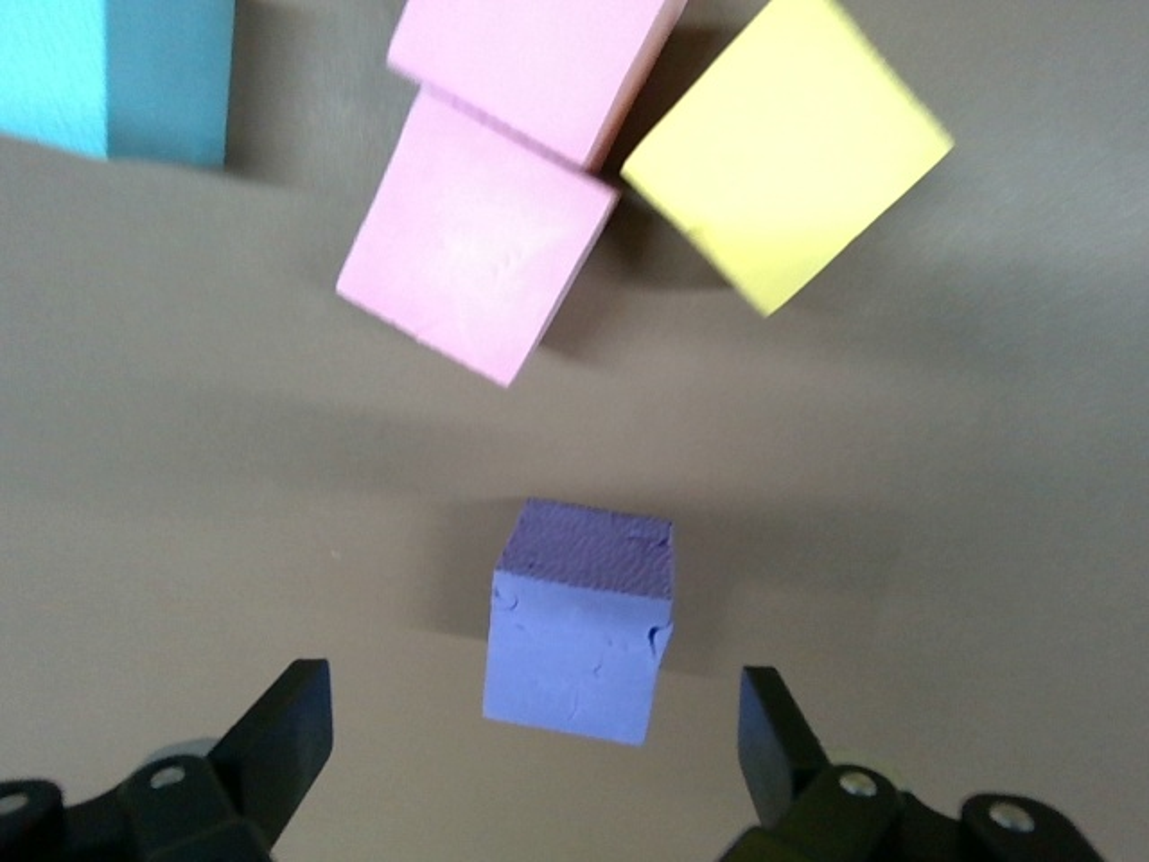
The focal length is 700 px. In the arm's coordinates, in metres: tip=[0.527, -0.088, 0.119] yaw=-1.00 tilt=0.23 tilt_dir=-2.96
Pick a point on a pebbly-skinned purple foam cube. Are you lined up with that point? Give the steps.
Pebbly-skinned purple foam cube: pixel (584, 575)
Going straight down, the gripper lands at: (579, 506)
Error right in the image ≈ 0.005 m
Error up in the image ≈ -0.007 m
Image right, in the arm's axes = (cos(yaw), sin(yaw)) = (cos(-1.00), sin(-1.00)) = (0.540, -0.841)
Image up, in the arm's axes = (-sin(yaw), cos(yaw)) = (0.841, 0.540)
Move = error right · image right + error up · image up = 0.005 · (0.540, -0.841) + (-0.007) · (0.841, 0.540) = (-0.003, -0.008) m
Target = tip + move = (0.527, -0.088) + (-0.003, -0.008) = (0.524, -0.096) m
Length of the move = √((-0.003)² + (-0.008)²) = 0.009 m
Lined up (within 0.02 m)? 0.009 < 0.02, so yes
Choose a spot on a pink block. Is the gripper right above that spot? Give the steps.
Pink block: pixel (480, 228)
Going straight down, the gripper lands at: (579, 506)
Error right in the image ≈ -0.021 m
Error up in the image ≈ 0.108 m
Image right, in the arm's axes = (cos(yaw), sin(yaw)) = (cos(-1.00), sin(-1.00)) = (0.540, -0.841)
Image up, in the arm's axes = (-sin(yaw), cos(yaw)) = (0.841, 0.540)
Move = error right · image right + error up · image up = -0.021 · (0.540, -0.841) + 0.108 · (0.841, 0.540) = (0.079, 0.076) m
Target = tip + move = (0.527, -0.088) + (0.079, 0.076) = (0.606, -0.012) m
Length of the move = √(0.079² + 0.076²) = 0.110 m
Lined up (within 0.02 m)? 0.110 ≥ 0.02, so no
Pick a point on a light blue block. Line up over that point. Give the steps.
Light blue block: pixel (105, 79)
Going straight down, the gripper lands at: (579, 506)
Error right in the image ≈ -0.124 m
Error up in the image ≈ 0.150 m
Image right, in the arm's axes = (cos(yaw), sin(yaw)) = (cos(-1.00), sin(-1.00)) = (0.540, -0.841)
Image up, in the arm's axes = (-sin(yaw), cos(yaw)) = (0.841, 0.540)
Move = error right · image right + error up · image up = -0.124 · (0.540, -0.841) + 0.150 · (0.841, 0.540) = (0.059, 0.185) m
Target = tip + move = (0.527, -0.088) + (0.059, 0.185) = (0.586, 0.097) m
Length of the move = √(0.059² + 0.185²) = 0.194 m
Already lined up (within 0.02 m)? 0.194 ≥ 0.02, so no
